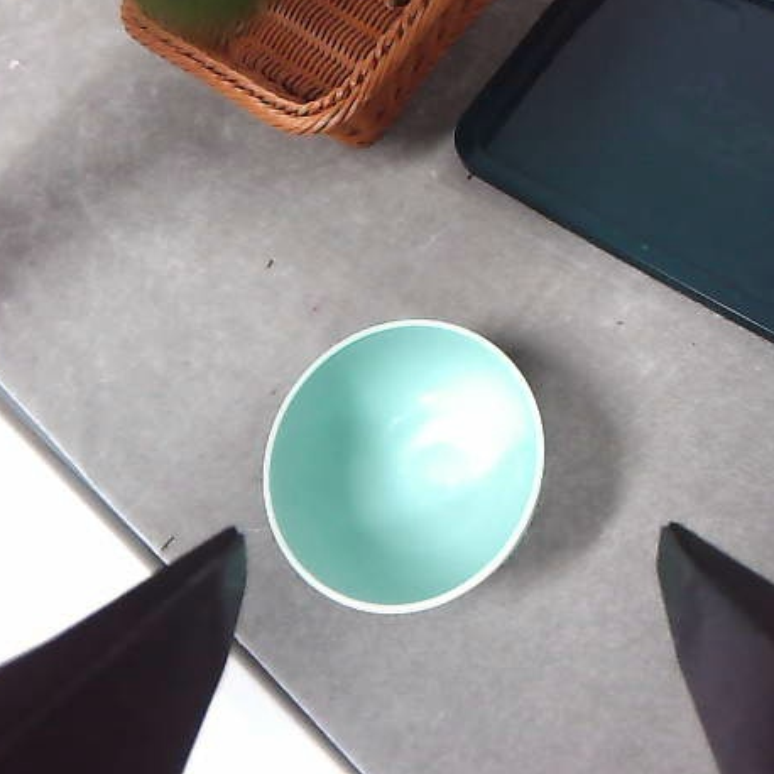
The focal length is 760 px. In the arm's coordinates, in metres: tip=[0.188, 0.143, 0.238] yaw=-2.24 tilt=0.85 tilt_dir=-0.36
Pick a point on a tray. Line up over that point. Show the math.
Tray: at (742, 152)
Where the gripper would land: (618, 650)
Gap right in the picture ≈ 0.078 m
Gap up in the picture ≈ 0.224 m
Picture right, in the arm's axes = (cos(yaw), sin(yaw)) = (cos(-2.24), sin(-2.24)) = (-0.620, -0.784)
Picture up, in the arm's axes = (-sin(yaw), cos(yaw)) = (0.784, -0.620)
Move = gap right × picture right + gap up × picture up = 0.078 × (-0.620, -0.784) + 0.224 × (0.784, -0.620) = (0.127, -0.200) m
Target = tip + move = (0.188, 0.143) + (0.127, -0.200) = (0.315, -0.057) m
Distance to move = √(0.127² + (-0.200)²) = 0.237 m
Lined up already (within 0.02 m)? 0.237 ≥ 0.02, so no
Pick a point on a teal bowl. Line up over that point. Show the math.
Teal bowl: at (406, 462)
Where the gripper would land: (618, 650)
Gap right in the picture ≈ -0.091 m
Gap up in the picture ≈ 0.083 m
Picture right, in the arm's axes = (cos(yaw), sin(yaw)) = (cos(-2.24), sin(-2.24)) = (-0.620, -0.784)
Picture up, in the arm's axes = (-sin(yaw), cos(yaw)) = (0.784, -0.620)
Move = gap right × picture right + gap up × picture up = -0.091 × (-0.620, -0.784) + 0.083 × (0.784, -0.620) = (0.121, 0.020) m
Target = tip + move = (0.188, 0.143) + (0.121, 0.020) = (0.309, 0.163) m
Distance to move = √(0.121² + 0.020²) = 0.123 m
Lined up already (within 0.02 m)? 0.123 ≥ 0.02, so no
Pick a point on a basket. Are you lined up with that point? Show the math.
Basket: at (321, 51)
Where the gripper would land: (618, 650)
Gap right in the picture ≈ -0.145 m
Gap up in the picture ≈ 0.338 m
Picture right, in the arm's axes = (cos(yaw), sin(yaw)) = (cos(-2.24), sin(-2.24)) = (-0.620, -0.784)
Picture up, in the arm's axes = (-sin(yaw), cos(yaw)) = (0.784, -0.620)
Move = gap right × picture right + gap up × picture up = -0.145 × (-0.620, -0.784) + 0.338 × (0.784, -0.620) = (0.355, -0.096) m
Target = tip + move = (0.188, 0.143) + (0.355, -0.096) = (0.543, 0.047) m
Distance to move = √(0.355² + (-0.096)²) = 0.368 m
Lined up (within 0.02 m)? 0.368 ≥ 0.02, so no
